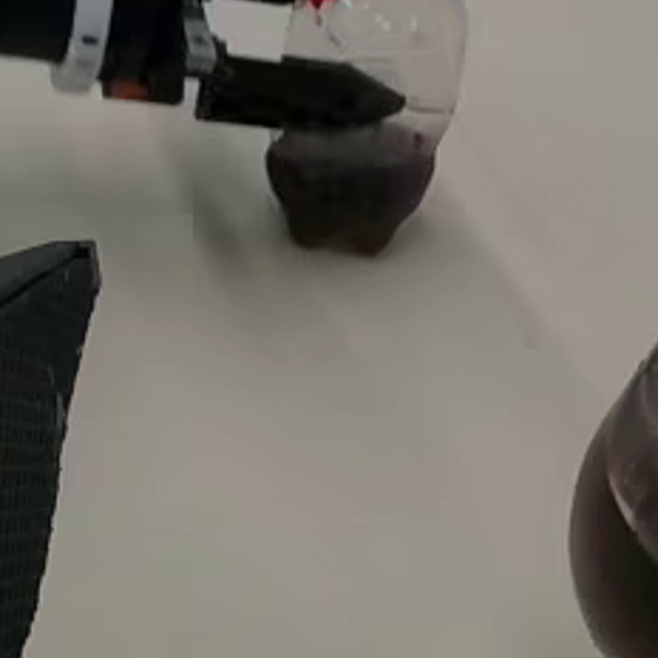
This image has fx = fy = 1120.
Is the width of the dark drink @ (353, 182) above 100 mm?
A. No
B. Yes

A. No

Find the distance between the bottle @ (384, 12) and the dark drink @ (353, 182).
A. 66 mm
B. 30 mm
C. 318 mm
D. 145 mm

A. 66 mm

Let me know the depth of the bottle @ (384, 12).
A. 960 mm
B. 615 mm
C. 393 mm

C. 393 mm

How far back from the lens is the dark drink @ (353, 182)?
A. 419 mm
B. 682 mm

A. 419 mm

